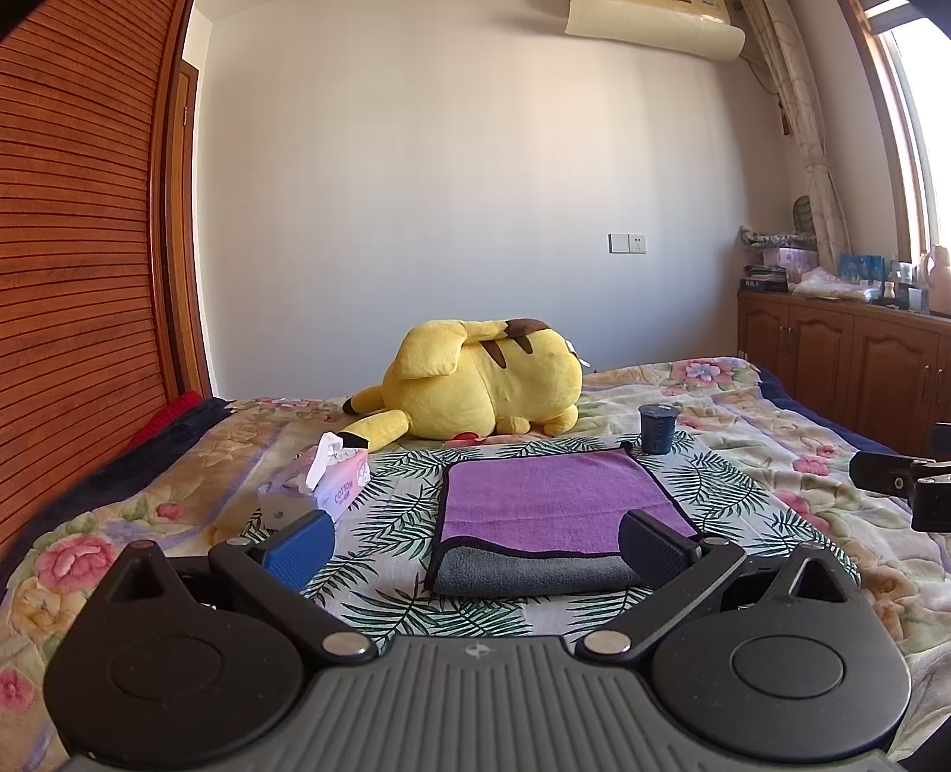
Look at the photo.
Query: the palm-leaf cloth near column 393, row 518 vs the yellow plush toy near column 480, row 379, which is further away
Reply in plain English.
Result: For the palm-leaf cloth near column 393, row 518 versus the yellow plush toy near column 480, row 379, the deeper object is the yellow plush toy.
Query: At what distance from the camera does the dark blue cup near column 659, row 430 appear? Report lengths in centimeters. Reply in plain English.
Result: The estimated depth of the dark blue cup near column 659, row 430 from the camera is 64.1cm.
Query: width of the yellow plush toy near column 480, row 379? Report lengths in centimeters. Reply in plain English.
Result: The physical width of the yellow plush toy near column 480, row 379 comes out to 21.1cm.
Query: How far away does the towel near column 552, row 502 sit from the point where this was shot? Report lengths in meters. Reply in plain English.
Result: From the lens, the towel near column 552, row 502 is about 0.527m away.
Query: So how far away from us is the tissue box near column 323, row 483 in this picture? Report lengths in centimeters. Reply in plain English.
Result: The tissue box near column 323, row 483 has a depth from the camera of 49.0cm.
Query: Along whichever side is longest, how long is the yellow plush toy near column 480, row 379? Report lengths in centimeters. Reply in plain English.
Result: Based on the photo, the length of the yellow plush toy near column 480, row 379 is estimated at 38.1cm.
